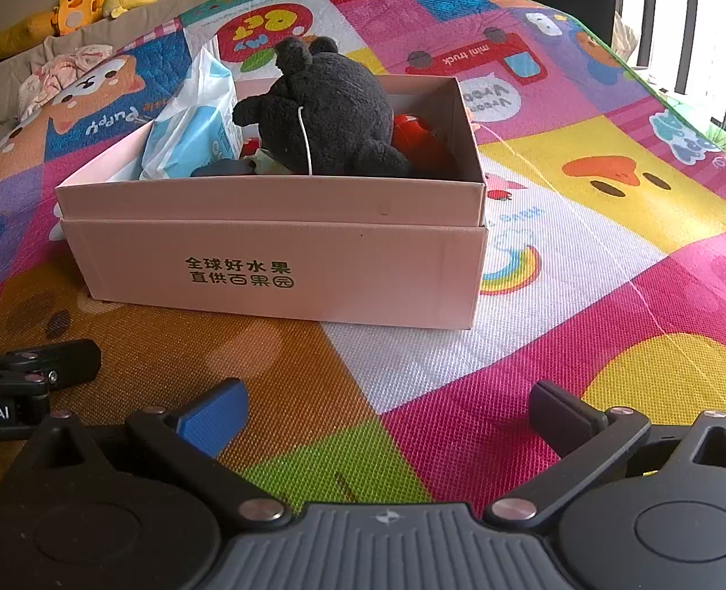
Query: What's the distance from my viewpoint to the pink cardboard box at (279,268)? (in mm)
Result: Maybe 171 millimeters.
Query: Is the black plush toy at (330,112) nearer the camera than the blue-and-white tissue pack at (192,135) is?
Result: Yes
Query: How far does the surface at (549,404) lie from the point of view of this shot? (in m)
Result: Maybe 0.114 meters.
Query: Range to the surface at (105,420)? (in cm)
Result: 14.9 centimeters, roughly.
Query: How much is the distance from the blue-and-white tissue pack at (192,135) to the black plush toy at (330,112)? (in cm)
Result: Roughly 8.9 centimeters.
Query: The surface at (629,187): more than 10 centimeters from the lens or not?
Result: Yes
